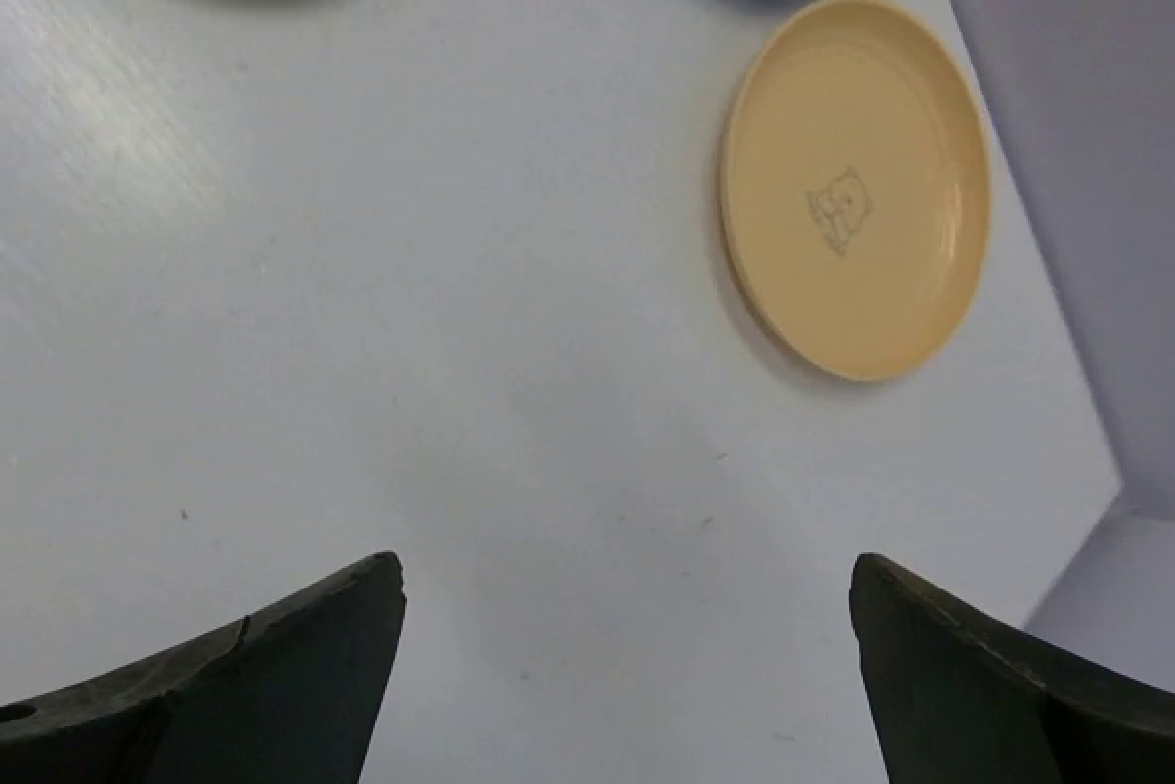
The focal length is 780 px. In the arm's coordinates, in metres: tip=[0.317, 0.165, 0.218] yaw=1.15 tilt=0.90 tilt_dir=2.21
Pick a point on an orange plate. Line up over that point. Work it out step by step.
Orange plate: at (858, 189)
Where the gripper would land: (384, 464)
Error right in the picture ≈ 0.266 m
Error up in the picture ≈ 0.143 m
Picture right, in the arm's axes = (cos(yaw), sin(yaw)) = (cos(1.15), sin(1.15)) = (0.408, 0.913)
Picture up, in the arm's axes = (-sin(yaw), cos(yaw)) = (-0.913, 0.408)
Move = error right × picture right + error up × picture up = 0.266 × (0.408, 0.913) + 0.143 × (-0.913, 0.408) = (-0.022, 0.301) m
Goal = tip + move = (0.317, 0.165) + (-0.022, 0.301) = (0.295, 0.466) m
Distance to move = √((-0.022)² + 0.301²) = 0.302 m
Already lined up (within 0.02 m)? 0.302 ≥ 0.02, so no
